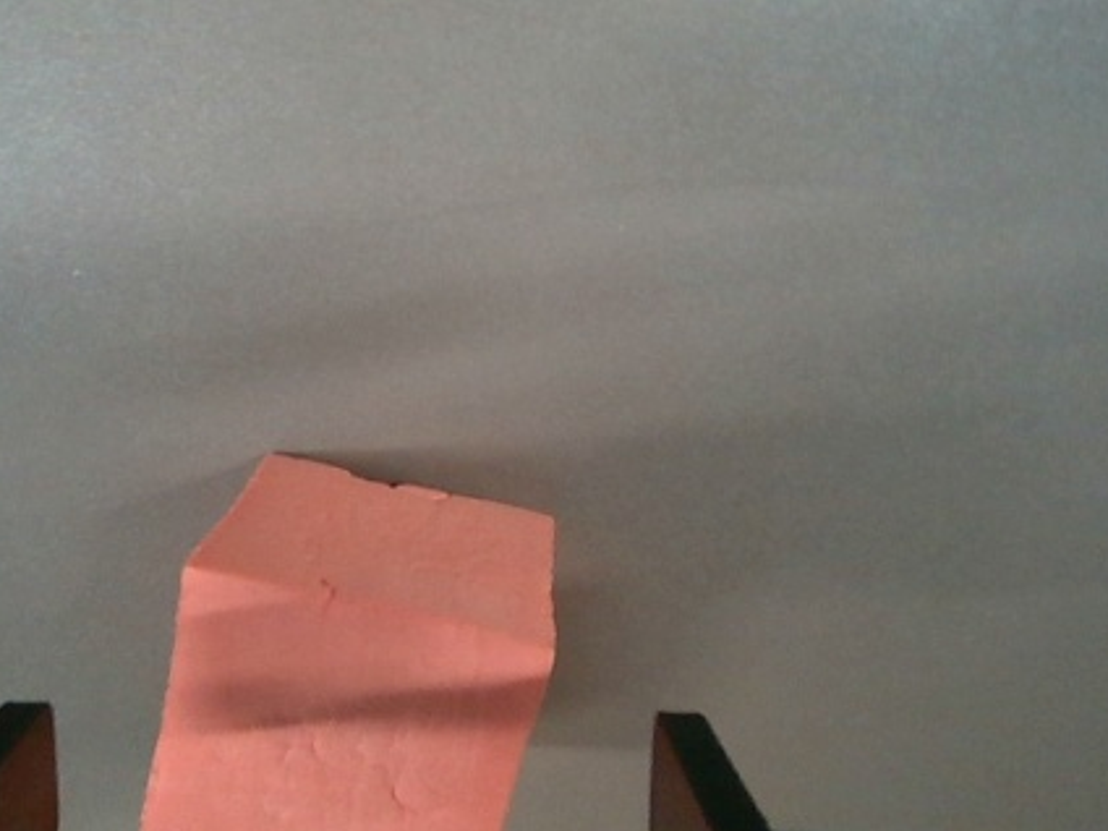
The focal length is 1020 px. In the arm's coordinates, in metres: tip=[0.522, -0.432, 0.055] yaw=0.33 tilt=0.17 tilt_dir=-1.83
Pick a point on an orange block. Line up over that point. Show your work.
Orange block: at (356, 701)
Spot straight below the gripper: (359, 750)
Offset right in the picture ~ 0.000 m
Offset up in the picture ~ 0.009 m
Picture right, in the arm's axes = (cos(yaw), sin(yaw)) = (cos(0.33), sin(0.33)) = (0.946, 0.324)
Picture up, in the arm's axes = (-sin(yaw), cos(yaw)) = (-0.324, 0.946)
Move = offset right * picture right + offset up * picture up = 0.000 * (0.946, 0.324) + 0.009 * (-0.324, 0.946) = (-0.003, 0.009) m
Target = tip + move = (0.522, -0.432) + (-0.003, 0.009) = (0.519, -0.423) m
Length of the move = sqrt((-0.003)**2 + 0.009**2) = 0.009 m
Lined up already (within 0.02 m)? 0.009 < 0.02, so yes
